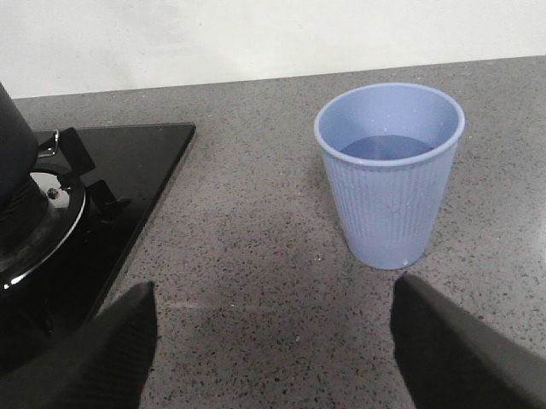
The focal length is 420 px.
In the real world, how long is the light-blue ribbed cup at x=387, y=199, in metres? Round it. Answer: I'd put the light-blue ribbed cup at x=387, y=199 at 0.12m.
